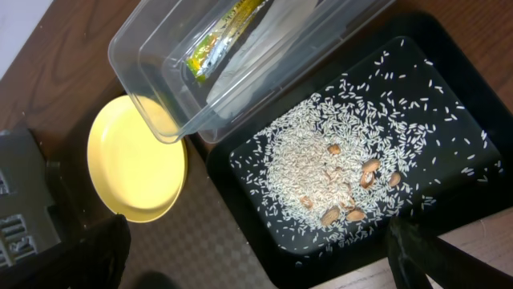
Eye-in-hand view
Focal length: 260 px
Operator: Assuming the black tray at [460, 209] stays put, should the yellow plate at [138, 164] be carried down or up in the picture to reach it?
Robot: Down
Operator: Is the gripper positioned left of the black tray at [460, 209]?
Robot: Yes
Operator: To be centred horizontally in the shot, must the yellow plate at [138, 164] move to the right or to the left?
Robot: Right
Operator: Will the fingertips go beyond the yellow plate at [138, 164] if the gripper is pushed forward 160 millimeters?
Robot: No
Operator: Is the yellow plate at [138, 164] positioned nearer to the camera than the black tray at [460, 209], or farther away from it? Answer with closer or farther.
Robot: Farther
